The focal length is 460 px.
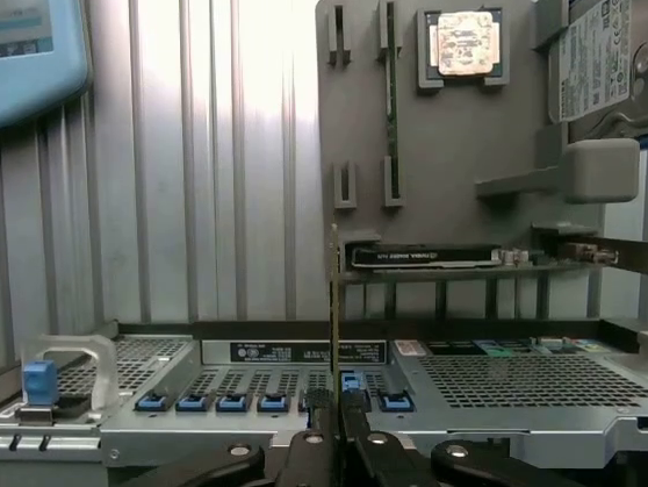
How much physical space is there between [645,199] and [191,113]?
1.160 ft

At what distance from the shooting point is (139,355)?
30.8cm

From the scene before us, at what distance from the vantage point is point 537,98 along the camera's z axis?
34.2 centimetres

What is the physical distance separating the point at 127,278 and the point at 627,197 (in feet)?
1.089

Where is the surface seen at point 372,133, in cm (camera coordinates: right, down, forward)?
(3.5, -8.1, 34.2)

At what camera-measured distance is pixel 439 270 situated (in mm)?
277

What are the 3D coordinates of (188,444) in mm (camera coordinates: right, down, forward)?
(-59, 88, 195)

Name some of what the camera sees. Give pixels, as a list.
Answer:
- ram (335, 313)

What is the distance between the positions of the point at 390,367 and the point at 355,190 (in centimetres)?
13.1

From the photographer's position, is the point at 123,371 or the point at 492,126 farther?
the point at 492,126

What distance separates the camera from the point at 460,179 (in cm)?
34.5

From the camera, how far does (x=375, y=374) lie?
321 mm

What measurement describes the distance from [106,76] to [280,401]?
0.938 feet

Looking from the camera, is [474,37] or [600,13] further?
[474,37]

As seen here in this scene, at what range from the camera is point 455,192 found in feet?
1.132

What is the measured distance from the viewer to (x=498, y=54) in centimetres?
33.0

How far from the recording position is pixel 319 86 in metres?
0.342

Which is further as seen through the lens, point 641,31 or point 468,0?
point 468,0
